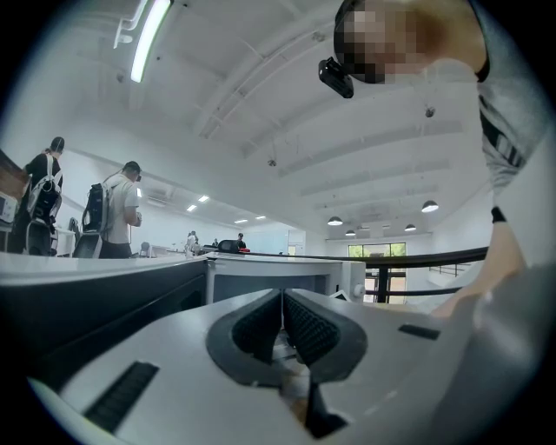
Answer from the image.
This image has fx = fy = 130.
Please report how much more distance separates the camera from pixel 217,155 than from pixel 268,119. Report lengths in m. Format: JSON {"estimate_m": 0.52}
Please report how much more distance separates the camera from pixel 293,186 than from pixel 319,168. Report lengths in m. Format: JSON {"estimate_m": 1.18}
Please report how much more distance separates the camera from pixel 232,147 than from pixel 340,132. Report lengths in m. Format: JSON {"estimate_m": 0.55}
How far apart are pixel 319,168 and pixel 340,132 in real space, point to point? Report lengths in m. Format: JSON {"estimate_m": 1.40}
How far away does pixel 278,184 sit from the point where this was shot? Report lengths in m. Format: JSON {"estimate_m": 4.51}
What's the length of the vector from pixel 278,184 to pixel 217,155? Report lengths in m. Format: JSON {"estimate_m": 2.25}
